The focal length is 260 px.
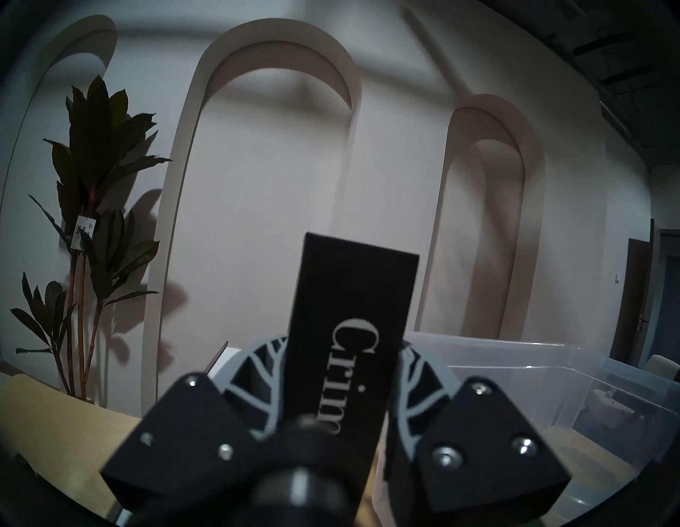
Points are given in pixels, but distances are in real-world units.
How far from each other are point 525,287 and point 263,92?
193.2cm

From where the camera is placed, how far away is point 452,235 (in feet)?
5.118

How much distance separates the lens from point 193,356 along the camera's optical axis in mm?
1276

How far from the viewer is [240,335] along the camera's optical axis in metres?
1.319

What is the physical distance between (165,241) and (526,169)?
2259mm

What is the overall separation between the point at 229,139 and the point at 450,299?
5.109 feet

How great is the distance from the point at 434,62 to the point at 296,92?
0.784 meters

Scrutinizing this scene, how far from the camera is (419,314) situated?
1544 millimetres

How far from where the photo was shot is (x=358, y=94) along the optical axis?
48.84 inches

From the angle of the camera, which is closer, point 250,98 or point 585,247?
point 250,98

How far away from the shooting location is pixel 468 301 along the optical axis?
5.296 feet

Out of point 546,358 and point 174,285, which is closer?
point 546,358

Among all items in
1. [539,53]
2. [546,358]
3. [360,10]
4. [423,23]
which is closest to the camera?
[546,358]

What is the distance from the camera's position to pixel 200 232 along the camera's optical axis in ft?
4.119

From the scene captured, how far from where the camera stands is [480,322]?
5.405 feet

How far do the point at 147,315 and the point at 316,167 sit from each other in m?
1.093

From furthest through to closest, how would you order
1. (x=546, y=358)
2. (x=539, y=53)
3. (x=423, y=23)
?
1. (x=539, y=53)
2. (x=423, y=23)
3. (x=546, y=358)

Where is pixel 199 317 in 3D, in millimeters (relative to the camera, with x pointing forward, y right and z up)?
(1274, -702, -278)

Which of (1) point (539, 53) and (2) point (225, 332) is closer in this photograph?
(2) point (225, 332)

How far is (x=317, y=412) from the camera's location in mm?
100

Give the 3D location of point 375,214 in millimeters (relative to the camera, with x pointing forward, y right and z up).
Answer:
(1253, 191, 237)

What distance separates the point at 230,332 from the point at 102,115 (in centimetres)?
108.5

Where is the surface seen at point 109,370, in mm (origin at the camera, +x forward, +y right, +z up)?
(1019, -1059, -503)
